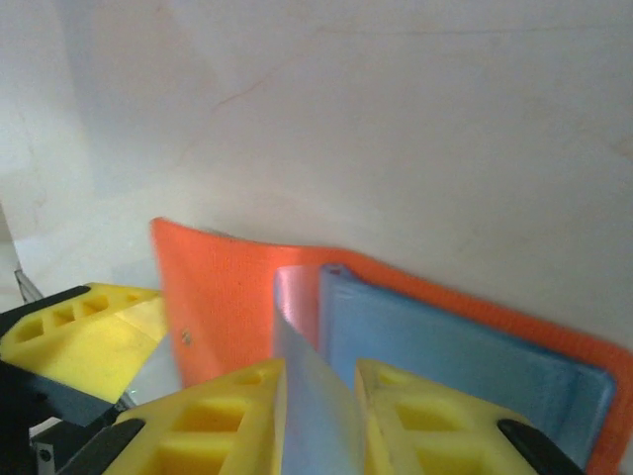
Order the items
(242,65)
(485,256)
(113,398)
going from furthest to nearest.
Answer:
(113,398) → (242,65) → (485,256)

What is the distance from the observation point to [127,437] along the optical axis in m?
0.059

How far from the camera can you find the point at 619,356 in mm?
74

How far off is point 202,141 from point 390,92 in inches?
3.25

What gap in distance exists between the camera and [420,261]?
98mm

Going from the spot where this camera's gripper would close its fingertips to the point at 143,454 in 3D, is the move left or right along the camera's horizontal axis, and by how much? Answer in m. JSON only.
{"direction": "left", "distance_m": 0.026}

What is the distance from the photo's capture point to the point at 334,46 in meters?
0.097

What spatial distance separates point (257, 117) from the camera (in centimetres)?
12.3

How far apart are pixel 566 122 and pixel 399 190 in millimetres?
38

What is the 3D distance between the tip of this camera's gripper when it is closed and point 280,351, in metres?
0.046

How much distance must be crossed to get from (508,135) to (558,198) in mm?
15

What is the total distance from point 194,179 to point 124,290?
0.196ft

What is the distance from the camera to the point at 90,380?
168 millimetres

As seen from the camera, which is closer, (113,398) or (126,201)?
(113,398)

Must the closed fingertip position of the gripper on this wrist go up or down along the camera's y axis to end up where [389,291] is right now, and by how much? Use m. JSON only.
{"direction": "up", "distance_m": 0.019}

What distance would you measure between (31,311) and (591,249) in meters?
0.194

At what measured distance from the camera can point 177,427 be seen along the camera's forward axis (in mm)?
64

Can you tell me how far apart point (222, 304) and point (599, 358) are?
120 millimetres

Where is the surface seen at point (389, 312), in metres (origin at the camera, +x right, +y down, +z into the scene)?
(0.020, 0.020, 0.104)

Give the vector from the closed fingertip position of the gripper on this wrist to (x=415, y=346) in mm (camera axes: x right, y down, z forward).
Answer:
(25, -5, 7)

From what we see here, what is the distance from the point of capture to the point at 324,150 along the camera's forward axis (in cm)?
10.9

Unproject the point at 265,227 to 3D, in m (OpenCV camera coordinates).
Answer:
(-0.017, -0.004, 0.136)

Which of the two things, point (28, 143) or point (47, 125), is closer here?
point (47, 125)

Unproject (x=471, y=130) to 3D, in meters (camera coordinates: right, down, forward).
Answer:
(0.033, -0.022, 0.081)

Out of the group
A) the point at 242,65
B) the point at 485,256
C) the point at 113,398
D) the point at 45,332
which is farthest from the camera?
the point at 113,398

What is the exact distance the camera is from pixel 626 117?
64 mm

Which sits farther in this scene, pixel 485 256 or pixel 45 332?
pixel 45 332
